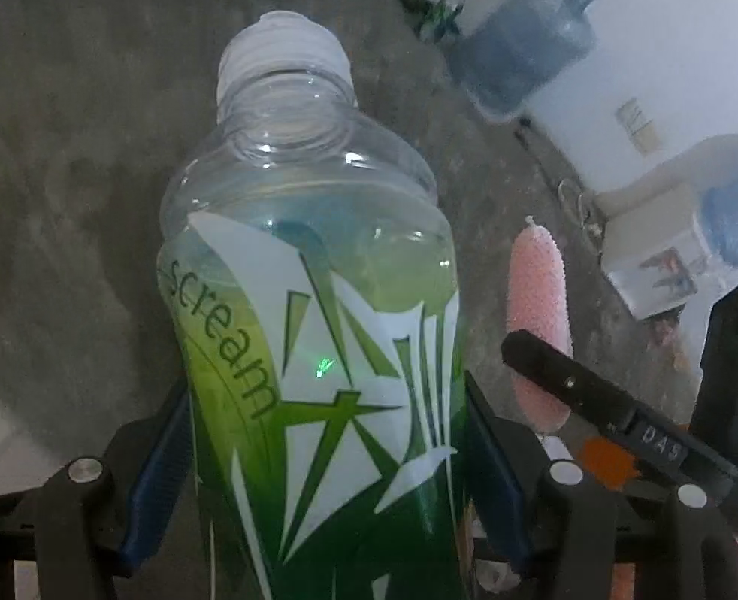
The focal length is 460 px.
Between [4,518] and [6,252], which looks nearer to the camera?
[4,518]

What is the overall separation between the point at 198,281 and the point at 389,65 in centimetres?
108.6

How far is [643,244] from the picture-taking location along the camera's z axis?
1.18 m

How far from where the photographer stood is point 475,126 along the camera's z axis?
1.13 metres

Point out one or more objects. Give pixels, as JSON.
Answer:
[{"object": "sponge", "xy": [537, 319]}, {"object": "clear plastic bottle", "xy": [312, 334]}]

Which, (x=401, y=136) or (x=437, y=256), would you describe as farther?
(x=401, y=136)

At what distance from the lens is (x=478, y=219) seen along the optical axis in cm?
101.7

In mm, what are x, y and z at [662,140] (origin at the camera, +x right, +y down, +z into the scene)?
(891, -450, 1123)

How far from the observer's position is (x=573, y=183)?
134.8cm

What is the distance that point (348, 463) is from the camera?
7.8 cm

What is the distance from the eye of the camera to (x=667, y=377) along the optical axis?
143.5 centimetres

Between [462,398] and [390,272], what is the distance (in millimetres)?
32

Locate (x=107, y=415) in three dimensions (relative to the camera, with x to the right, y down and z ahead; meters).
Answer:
(-0.321, 0.150, 0.499)

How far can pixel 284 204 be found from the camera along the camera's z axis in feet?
0.29

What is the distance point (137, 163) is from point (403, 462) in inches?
26.41

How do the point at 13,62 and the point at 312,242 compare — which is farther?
the point at 13,62

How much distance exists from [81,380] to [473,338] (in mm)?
695

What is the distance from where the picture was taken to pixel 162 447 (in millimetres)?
84
